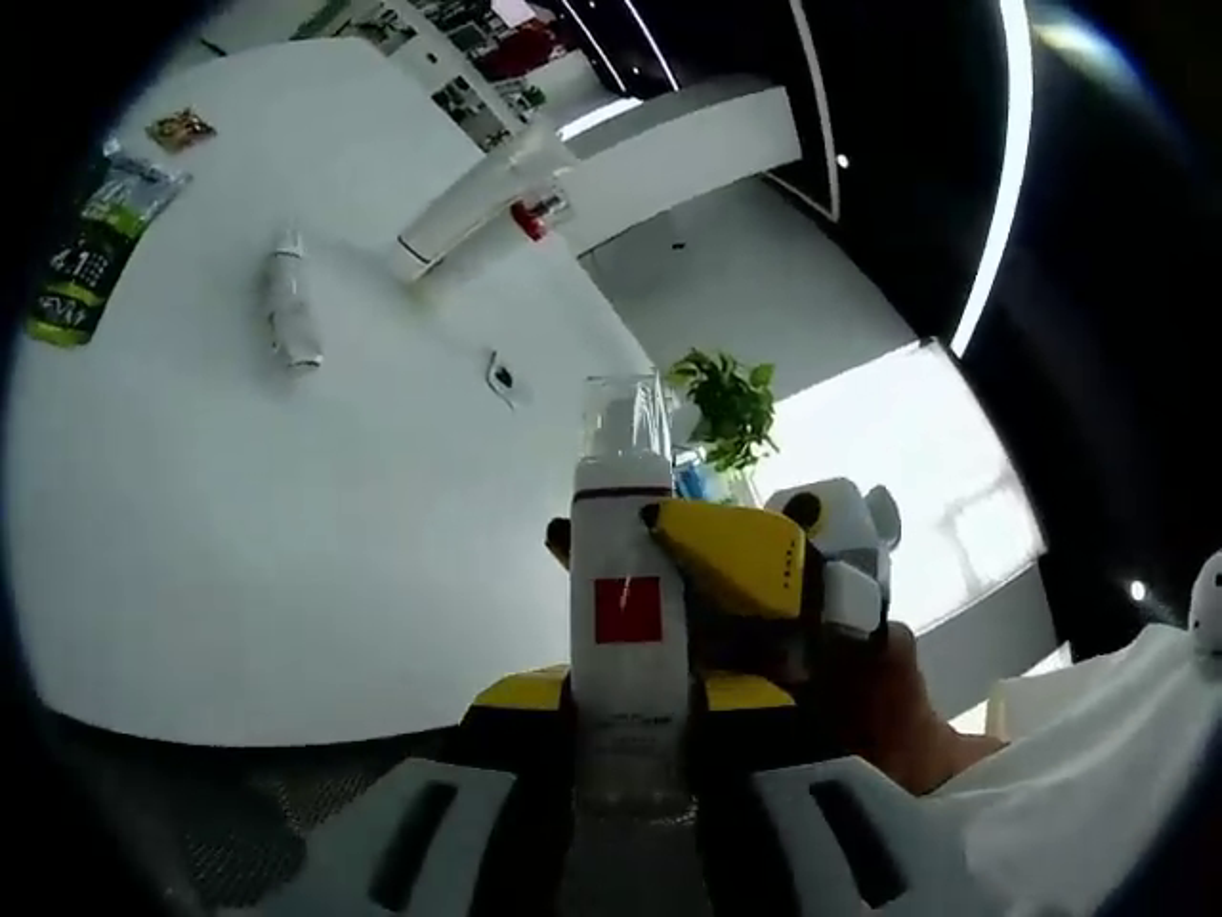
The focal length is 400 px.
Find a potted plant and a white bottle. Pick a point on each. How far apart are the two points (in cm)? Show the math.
Potted plant: at (732, 392), depth ≈ 110.7 cm
White bottle: at (631, 682), depth ≈ 8.3 cm
Difference in the image plane ≈ 42.2 cm
Depth difference = 110.7 - 8.3 = 102.4 cm
Distance = sqrt(difference in the image plane^2 + depth difference^2) = sqrt(42.2^2 + 102.4^2) = 110.8 cm
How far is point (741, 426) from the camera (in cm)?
111.8
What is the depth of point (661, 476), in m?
0.099
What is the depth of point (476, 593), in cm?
24.6
